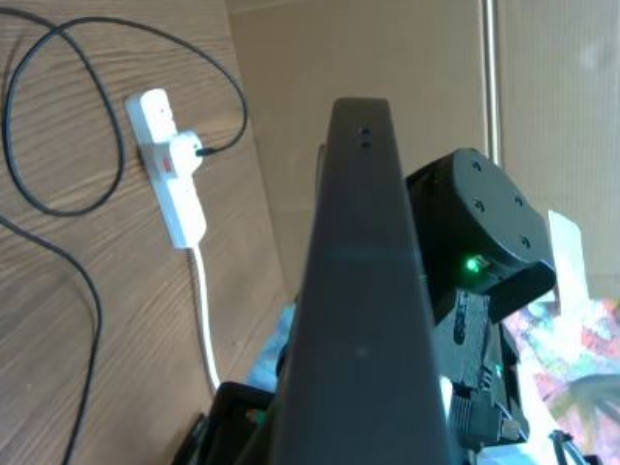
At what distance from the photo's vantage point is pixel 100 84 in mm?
550

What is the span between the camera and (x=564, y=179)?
2.843 ft

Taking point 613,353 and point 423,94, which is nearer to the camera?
point 423,94

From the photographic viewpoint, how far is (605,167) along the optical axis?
2.764ft

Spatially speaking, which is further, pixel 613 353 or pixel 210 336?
pixel 613 353

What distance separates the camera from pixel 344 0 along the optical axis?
32.68 inches

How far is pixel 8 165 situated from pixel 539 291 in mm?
428

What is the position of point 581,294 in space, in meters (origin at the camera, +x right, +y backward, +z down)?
(0.520, -0.949, 0.119)

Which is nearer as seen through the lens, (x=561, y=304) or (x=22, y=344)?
(x=22, y=344)

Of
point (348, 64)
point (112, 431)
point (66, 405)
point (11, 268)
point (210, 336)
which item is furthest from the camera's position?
point (348, 64)

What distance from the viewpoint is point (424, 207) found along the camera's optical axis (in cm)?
20.1

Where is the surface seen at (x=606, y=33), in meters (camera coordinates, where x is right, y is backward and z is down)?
(0.465, -0.761, -0.311)

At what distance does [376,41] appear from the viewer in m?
0.84

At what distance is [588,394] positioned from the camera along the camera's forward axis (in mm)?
1047

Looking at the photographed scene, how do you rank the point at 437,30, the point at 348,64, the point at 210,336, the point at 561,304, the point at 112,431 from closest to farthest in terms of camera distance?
the point at 112,431 → the point at 210,336 → the point at 437,30 → the point at 348,64 → the point at 561,304

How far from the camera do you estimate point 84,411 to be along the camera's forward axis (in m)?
0.51

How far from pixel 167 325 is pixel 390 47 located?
0.57 metres

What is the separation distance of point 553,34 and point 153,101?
2.040 feet

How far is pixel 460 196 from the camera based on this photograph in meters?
0.19

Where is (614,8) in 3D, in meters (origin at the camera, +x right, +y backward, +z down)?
(0.468, -0.745, -0.344)

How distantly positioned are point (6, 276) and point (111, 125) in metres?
0.21

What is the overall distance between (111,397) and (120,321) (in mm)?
80

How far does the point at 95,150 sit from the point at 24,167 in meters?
0.10
